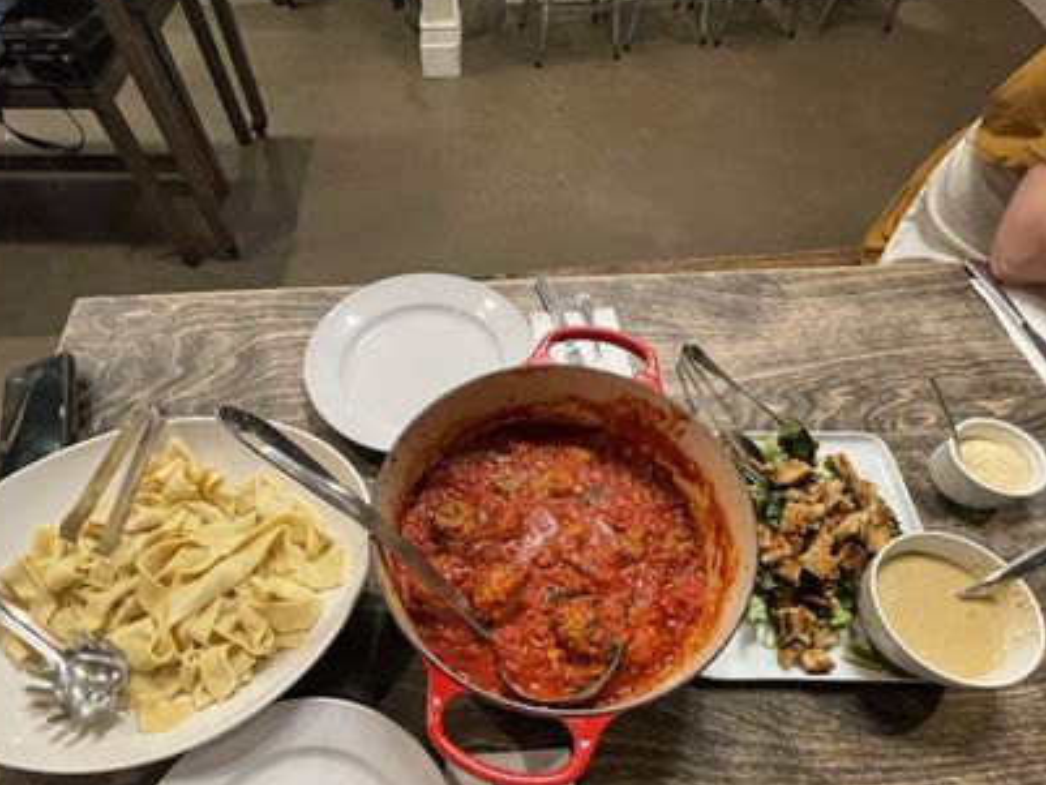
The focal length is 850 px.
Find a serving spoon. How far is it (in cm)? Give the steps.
Position in the image: (389, 538)
Opposite edges: (223, 408), (593, 695)
Size in pixels = √((593 - 223)² + (695 - 408)²) = 468 px
Actual size ≈ 34.2 cm
Distance from the camera = focal length × actual size / size in pixels = 850 × 34.2 / 468 = 62.1 cm
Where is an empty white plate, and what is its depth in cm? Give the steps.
Position in the image: (405, 350)
Opposite edges: (309, 395), (515, 306)
Size in pixels = √((515 - 309)² + (395 - 306)²) = 224 px
Actual size ≈ 22.8 cm
Distance from the camera = focal length × actual size / size in pixels = 850 × 22.8 / 224 = 86.5 cm
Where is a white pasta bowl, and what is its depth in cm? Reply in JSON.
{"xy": [3, 695], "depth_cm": 61.9}
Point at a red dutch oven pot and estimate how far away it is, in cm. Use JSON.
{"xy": [609, 415], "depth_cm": 69.7}
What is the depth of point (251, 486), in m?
0.730
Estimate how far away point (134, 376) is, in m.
0.869
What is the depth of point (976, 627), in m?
0.663
